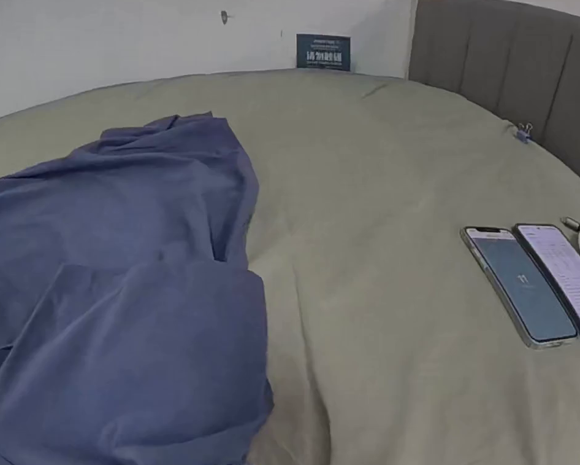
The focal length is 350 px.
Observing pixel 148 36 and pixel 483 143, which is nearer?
pixel 483 143

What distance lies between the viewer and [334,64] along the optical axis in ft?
3.65

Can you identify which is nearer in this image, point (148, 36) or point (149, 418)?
point (149, 418)

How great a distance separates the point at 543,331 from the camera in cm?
23.8

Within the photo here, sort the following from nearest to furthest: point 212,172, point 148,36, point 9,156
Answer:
point 212,172 → point 9,156 → point 148,36

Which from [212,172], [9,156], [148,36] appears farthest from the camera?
[148,36]

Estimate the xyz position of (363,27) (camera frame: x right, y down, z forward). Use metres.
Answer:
(0.257, -0.693, 1.054)

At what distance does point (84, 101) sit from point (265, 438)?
0.95 m

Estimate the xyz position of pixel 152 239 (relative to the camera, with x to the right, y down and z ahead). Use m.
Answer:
(-0.117, 0.003, 0.284)

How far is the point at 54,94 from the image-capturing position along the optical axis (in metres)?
0.95

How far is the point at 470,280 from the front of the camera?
280 mm

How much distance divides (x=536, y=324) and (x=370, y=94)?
62.4 cm

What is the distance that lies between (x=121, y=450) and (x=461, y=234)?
0.34 m

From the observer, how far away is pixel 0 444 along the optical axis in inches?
4.79

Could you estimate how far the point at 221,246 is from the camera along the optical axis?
0.938 feet

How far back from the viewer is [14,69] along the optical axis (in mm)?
865

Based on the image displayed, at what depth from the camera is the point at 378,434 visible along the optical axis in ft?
0.55

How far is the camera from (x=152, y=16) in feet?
3.02

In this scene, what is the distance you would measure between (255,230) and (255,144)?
0.650 ft

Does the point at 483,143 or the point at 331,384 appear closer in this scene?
the point at 331,384

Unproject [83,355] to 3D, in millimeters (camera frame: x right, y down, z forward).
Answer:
(-118, 65, 165)

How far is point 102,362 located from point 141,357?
0.02 m

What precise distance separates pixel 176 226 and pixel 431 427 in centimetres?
25.4
